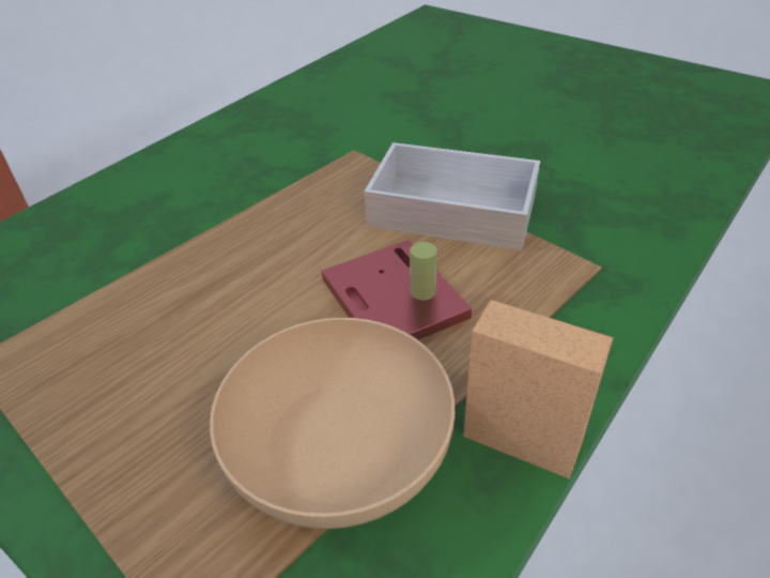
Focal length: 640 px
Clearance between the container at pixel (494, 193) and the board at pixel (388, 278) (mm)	23
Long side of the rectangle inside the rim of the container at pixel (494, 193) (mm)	134
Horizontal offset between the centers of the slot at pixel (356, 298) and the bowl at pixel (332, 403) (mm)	127
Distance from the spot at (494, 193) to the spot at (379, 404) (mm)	273
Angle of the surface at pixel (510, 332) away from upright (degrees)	90
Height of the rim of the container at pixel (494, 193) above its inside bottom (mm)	34
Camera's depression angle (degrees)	42
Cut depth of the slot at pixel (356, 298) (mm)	5
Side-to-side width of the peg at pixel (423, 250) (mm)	20
